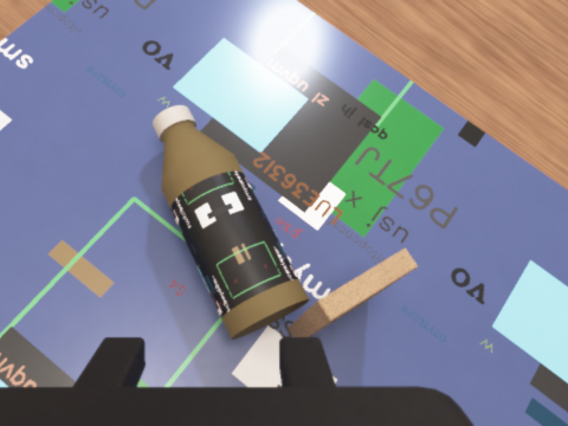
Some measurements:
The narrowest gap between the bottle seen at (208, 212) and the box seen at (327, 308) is 0.7 centimeters.
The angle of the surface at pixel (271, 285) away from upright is 82 degrees.
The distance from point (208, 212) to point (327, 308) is 10.4 centimeters.
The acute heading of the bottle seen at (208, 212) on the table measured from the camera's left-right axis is 63 degrees.
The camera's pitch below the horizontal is 67 degrees.
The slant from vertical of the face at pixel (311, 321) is 0 degrees.
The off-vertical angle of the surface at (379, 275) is 90 degrees.
